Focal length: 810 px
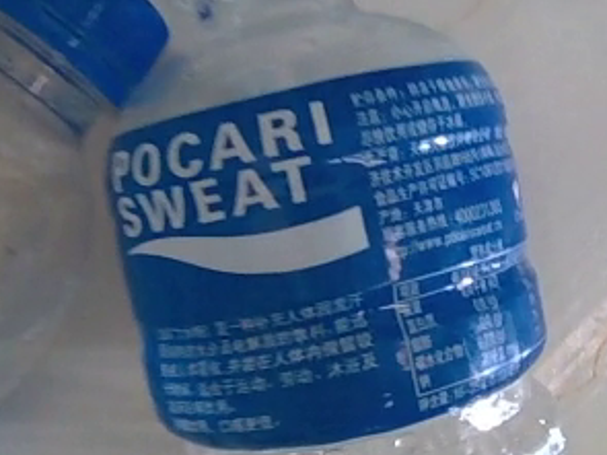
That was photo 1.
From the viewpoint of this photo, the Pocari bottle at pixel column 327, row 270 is 10 centimeters away.
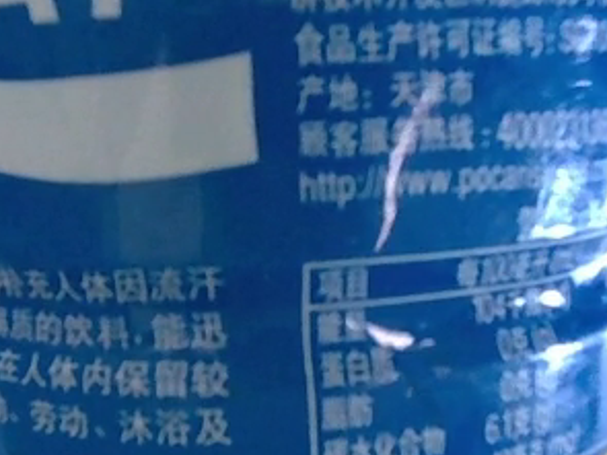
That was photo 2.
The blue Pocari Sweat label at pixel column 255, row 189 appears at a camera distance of 6 centimeters.
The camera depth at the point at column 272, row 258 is 6 centimeters.
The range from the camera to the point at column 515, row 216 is 6 centimeters.
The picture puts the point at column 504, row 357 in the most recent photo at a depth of 6 centimeters.
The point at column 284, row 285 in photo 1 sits 10 centimeters from the camera.
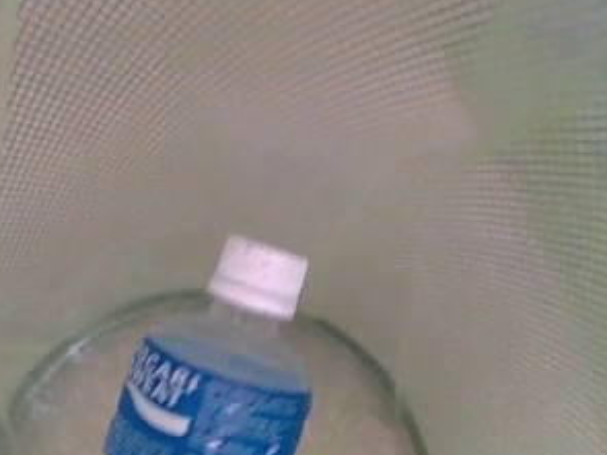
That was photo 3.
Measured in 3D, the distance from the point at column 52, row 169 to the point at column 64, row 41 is 5 centimeters.
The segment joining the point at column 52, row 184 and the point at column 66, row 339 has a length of 15 centimeters.
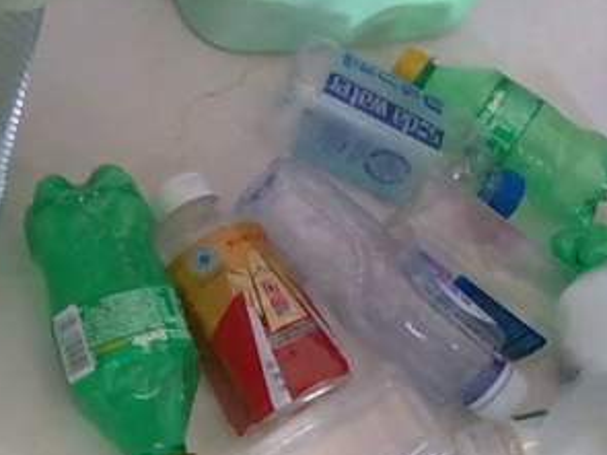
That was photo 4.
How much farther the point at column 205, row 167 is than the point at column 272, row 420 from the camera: 10 centimeters.
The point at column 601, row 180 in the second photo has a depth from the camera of 7 centimeters.
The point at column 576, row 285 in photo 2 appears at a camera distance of 7 centimeters.
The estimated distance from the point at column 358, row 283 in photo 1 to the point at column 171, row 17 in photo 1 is 8 centimeters.
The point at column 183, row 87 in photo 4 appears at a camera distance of 49 centimeters.
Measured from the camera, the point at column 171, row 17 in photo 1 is 16 centimeters away.
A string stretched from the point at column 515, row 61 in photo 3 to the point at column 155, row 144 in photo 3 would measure 11 centimeters.
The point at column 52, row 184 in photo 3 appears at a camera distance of 25 centimeters.
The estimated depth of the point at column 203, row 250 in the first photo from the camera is 11 centimeters.
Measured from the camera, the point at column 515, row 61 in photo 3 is 19 centimeters away.
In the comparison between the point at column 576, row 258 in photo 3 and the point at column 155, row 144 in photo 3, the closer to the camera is the point at column 576, row 258 in photo 3.
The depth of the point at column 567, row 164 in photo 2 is 6 centimeters.
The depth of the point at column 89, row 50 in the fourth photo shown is 48 centimeters.
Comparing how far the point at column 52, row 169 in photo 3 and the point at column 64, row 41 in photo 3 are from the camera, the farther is the point at column 52, row 169 in photo 3.
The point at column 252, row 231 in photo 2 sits 6 centimeters from the camera.
